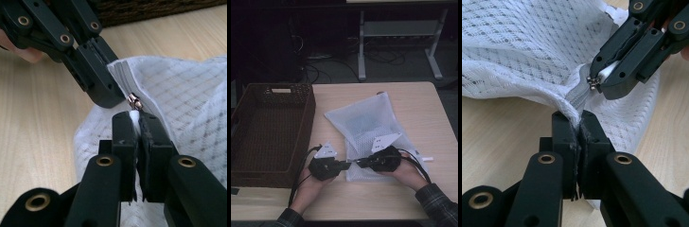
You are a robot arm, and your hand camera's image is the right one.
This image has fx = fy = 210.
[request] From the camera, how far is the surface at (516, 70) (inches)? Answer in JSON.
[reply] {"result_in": 5.7}
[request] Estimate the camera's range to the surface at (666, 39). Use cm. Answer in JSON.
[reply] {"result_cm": 11.3}
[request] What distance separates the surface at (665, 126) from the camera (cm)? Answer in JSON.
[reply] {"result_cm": 19.4}
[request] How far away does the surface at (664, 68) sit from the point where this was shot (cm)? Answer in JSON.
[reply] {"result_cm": 24.7}
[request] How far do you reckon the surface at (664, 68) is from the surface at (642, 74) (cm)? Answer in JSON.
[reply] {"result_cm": 15.3}
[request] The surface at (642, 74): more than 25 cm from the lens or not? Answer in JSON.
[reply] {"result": false}
